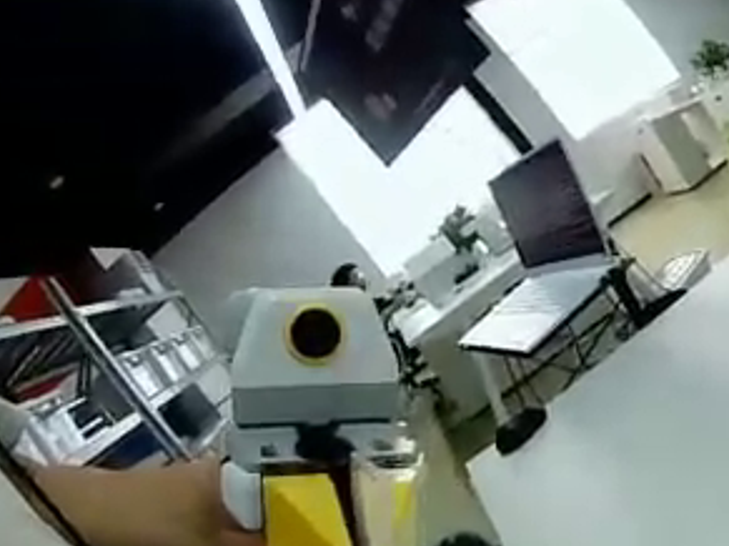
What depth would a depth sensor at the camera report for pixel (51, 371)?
About 2.34m.
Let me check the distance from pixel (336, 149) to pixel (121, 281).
That's roughly 2.42m.
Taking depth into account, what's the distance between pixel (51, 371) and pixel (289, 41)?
Straight line: 2.71m.
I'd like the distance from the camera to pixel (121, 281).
Maybe 3.00m.
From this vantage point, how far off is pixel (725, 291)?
Pixel (725, 291) sits about 0.74m away.
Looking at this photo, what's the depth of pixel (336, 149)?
The depth is 4.74m.
